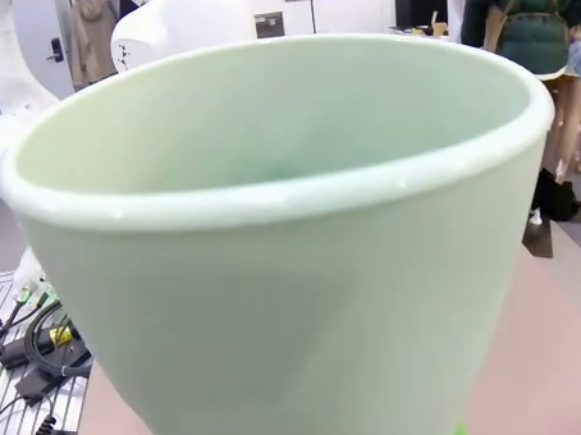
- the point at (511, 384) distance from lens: 406 mm
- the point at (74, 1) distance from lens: 3199 mm
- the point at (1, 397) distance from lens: 659 mm
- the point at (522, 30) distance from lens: 1503 mm
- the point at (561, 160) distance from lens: 1974 mm
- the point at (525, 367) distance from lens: 420 mm
